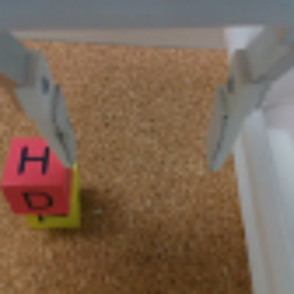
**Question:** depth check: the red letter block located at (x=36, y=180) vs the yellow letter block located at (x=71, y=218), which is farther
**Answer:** The yellow letter block.

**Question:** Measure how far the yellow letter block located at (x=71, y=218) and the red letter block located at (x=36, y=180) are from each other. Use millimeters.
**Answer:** Around 57 millimeters.

